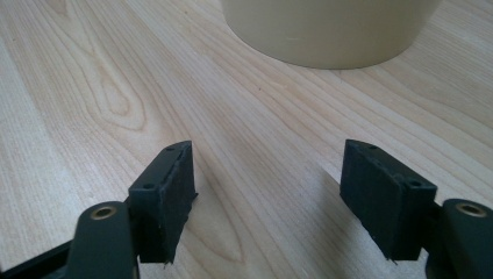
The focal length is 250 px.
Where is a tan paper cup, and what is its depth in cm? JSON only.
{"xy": [326, 34], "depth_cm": 12.6}
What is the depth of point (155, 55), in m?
0.150
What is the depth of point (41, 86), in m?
0.138
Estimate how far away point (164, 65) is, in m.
0.145
